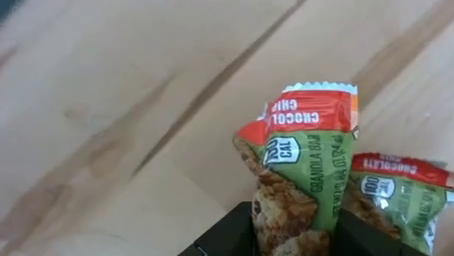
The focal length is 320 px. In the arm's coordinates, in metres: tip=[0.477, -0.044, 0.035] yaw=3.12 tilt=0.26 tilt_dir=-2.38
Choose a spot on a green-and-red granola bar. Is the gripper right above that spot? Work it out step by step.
Green-and-red granola bar: at (298, 191)
Going straight down, the gripper lands at: (289, 216)
Offset right in the picture ≈ -0.003 m
Offset up in the picture ≈ 0.015 m
Picture right, in the arm's axes = (cos(yaw), sin(yaw)) = (cos(3.12), sin(3.12)) = (-1.000, 0.022)
Picture up, in the arm's axes = (-sin(yaw), cos(yaw)) = (-0.022, -1.000)
Move = offset right × picture right + offset up × picture up = -0.003 × (-1.000, 0.022) + 0.015 × (-0.022, -1.000) = (0.003, -0.015) m
Target = tip + move = (0.477, -0.044) + (0.003, -0.015) = (0.480, -0.059) m
Distance to move = √(0.003² + (-0.015)²) = 0.015 m
Lined up (within 0.02 m)? 0.015 < 0.02, so yes
